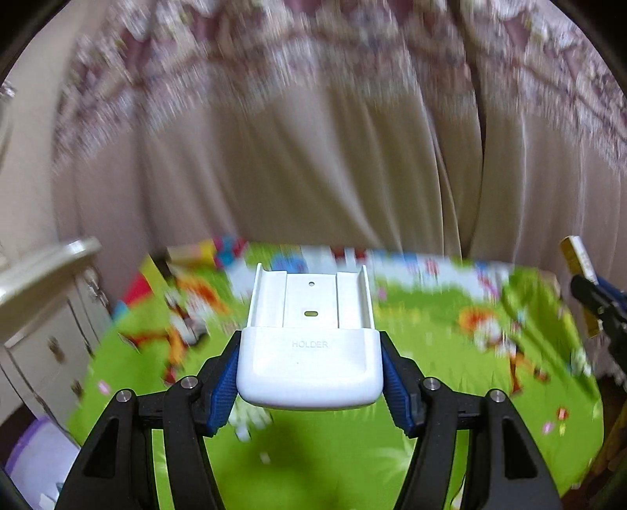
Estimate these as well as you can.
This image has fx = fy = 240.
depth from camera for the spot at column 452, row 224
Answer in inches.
The camera is 22.2 inches from the spot at column 452, row 224.
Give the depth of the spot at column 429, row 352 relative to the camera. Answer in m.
The depth is 0.353 meters.
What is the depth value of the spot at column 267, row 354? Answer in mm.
It's roughly 95 millimeters from the lens.
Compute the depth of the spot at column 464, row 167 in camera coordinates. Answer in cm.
Its depth is about 47.5 centimeters.
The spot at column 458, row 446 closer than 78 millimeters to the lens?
no
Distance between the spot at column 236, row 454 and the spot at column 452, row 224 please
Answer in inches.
My estimate is 26.5 inches.
